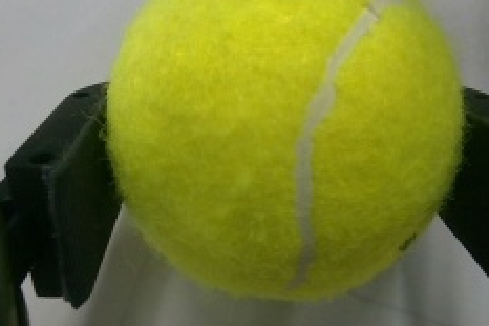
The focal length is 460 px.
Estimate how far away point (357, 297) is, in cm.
11.8
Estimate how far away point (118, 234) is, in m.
0.12
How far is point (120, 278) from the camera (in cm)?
11.0
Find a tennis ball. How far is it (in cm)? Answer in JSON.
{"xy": [284, 97], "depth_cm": 5.4}
